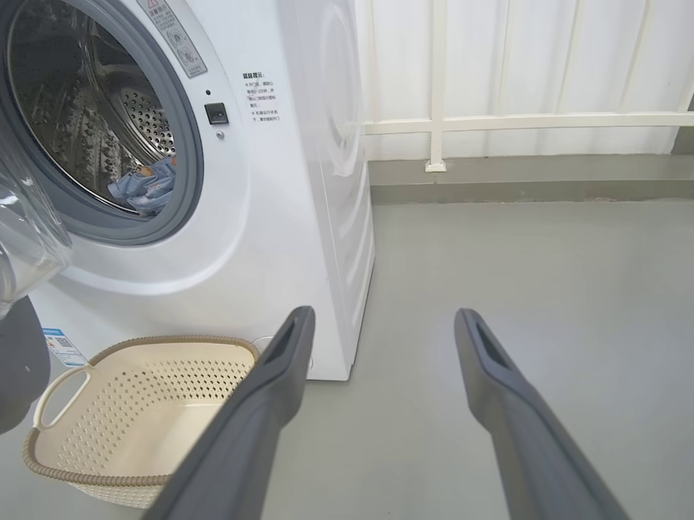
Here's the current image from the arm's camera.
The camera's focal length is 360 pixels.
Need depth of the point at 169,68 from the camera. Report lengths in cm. It's about 38.1 cm away.
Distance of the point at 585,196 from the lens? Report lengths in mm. 1122 mm, roughly.
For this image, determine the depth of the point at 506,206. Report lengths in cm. The point at 506,206 sits about 114.5 cm away.
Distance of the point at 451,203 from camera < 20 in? nope
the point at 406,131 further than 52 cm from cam yep
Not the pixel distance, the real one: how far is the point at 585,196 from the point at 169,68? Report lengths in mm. They're about 1233 mm apart.
